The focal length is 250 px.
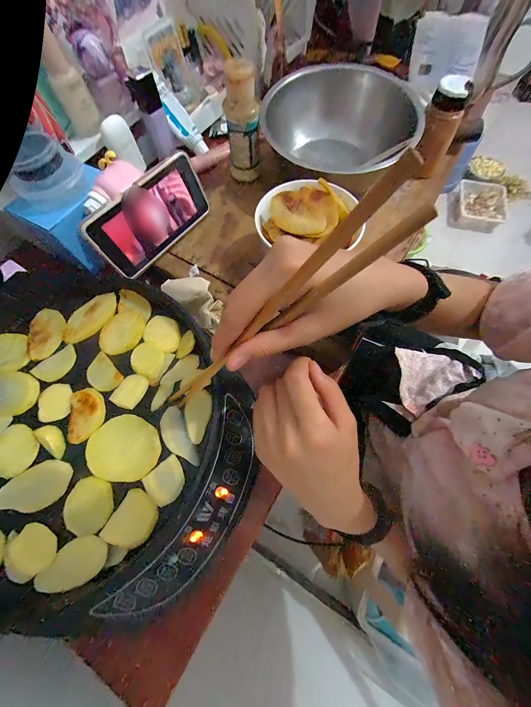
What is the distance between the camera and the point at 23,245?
34.7 centimetres

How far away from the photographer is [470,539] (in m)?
0.18

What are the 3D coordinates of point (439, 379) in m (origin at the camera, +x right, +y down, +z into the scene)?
(0.318, 0.047, 0.455)

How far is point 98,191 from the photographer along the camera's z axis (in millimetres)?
303

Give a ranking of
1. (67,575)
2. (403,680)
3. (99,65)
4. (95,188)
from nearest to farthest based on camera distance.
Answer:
1. (67,575)
2. (95,188)
3. (99,65)
4. (403,680)

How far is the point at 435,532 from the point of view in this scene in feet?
0.66

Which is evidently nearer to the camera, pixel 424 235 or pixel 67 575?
pixel 67 575

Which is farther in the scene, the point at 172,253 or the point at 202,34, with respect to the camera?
the point at 202,34

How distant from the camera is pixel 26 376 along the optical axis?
281 millimetres

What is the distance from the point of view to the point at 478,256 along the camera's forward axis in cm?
152.1

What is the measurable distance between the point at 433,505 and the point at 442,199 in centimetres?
186.8

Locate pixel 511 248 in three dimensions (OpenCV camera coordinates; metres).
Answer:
(1.424, -0.608, 1.437)

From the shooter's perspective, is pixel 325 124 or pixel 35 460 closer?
pixel 35 460

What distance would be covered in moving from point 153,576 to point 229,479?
0.09 metres

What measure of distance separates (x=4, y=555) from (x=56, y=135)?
1.607ft

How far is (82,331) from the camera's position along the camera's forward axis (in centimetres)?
30.1

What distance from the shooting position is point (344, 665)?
22.28 inches

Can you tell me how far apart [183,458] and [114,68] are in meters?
0.55

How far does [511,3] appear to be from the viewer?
0.40 meters

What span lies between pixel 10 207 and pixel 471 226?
1.94 m

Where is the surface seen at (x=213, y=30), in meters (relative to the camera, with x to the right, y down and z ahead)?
(-0.102, -0.637, 0.490)

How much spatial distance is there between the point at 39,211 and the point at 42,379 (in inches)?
8.52

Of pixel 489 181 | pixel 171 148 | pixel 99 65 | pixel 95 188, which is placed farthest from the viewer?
pixel 489 181
